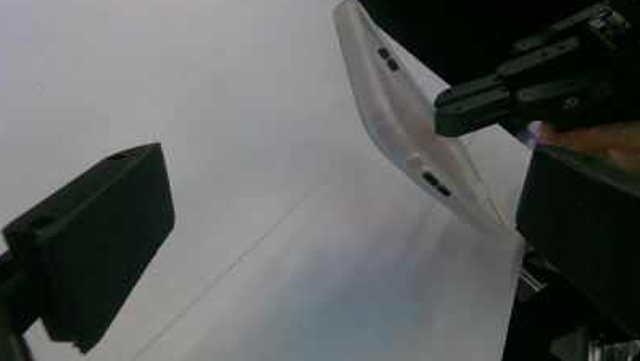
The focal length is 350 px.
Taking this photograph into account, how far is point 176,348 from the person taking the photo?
18.7 centimetres

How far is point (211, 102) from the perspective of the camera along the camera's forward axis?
0.30 metres

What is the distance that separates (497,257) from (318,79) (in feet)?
0.85

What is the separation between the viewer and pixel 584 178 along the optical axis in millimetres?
69

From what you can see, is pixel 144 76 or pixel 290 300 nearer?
pixel 290 300

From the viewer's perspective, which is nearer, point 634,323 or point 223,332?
point 634,323

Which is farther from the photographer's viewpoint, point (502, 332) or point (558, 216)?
point (502, 332)

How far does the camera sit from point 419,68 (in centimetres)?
49.4

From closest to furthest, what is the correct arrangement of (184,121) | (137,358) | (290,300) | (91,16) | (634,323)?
1. (634,323)
2. (137,358)
3. (290,300)
4. (184,121)
5. (91,16)

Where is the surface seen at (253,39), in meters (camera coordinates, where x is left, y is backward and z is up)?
(0.070, -0.374, 0.150)

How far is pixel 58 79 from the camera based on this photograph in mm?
249

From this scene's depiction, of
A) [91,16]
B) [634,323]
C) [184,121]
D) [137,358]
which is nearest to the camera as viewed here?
[634,323]

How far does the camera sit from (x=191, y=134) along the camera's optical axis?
27.0cm

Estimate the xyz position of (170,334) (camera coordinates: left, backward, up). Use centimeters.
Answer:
(8.2, -18.9, -8.4)

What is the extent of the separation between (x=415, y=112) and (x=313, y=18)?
311mm

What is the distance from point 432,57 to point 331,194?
0.37 m

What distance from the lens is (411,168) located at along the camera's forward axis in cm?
11.6

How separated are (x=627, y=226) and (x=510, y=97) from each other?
0.15m

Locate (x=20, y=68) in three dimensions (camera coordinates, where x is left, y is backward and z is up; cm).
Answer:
(20.7, -24.2, 7.7)

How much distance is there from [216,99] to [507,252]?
0.32 meters

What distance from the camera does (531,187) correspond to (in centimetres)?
8.3

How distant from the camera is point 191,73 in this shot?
308 mm

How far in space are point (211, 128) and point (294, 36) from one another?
0.19 metres
